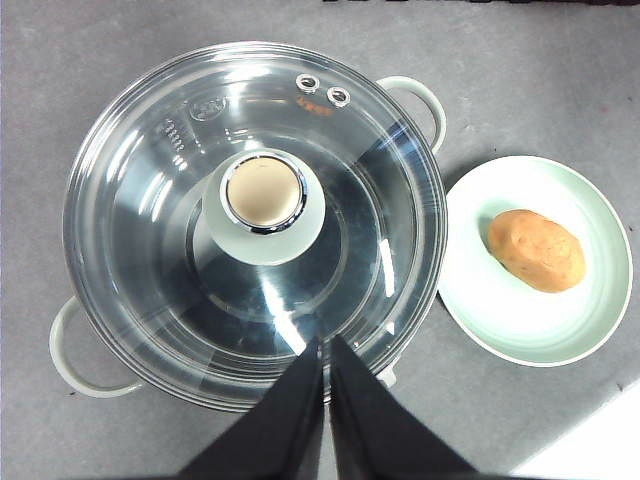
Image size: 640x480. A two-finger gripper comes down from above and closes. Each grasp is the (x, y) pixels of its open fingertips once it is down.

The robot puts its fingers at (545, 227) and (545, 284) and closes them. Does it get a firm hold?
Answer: No

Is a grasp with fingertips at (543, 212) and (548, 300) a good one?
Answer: Yes

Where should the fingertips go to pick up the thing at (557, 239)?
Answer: [[516, 290], [555, 217]]

